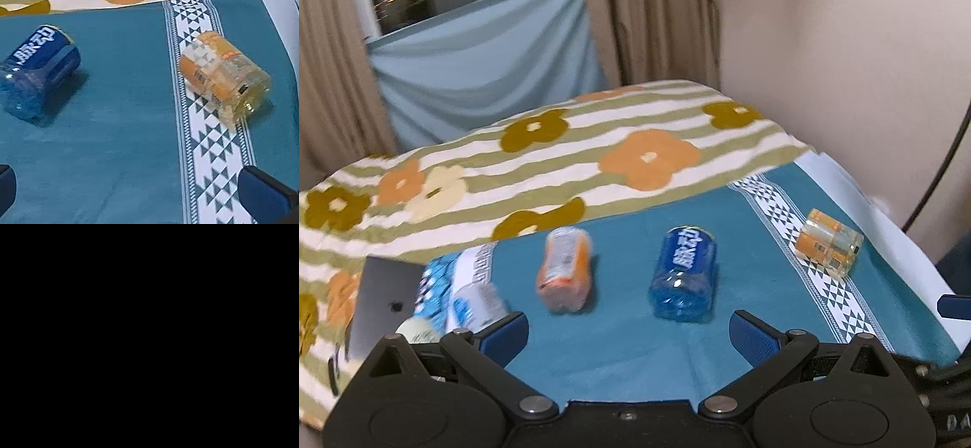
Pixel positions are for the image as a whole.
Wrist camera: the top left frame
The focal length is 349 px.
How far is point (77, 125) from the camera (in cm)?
35.3
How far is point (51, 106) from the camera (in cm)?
37.4
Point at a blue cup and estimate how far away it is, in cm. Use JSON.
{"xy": [36, 77], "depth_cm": 32.9}
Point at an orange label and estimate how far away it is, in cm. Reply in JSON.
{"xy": [226, 77], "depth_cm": 30.7}
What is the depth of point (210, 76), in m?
0.319
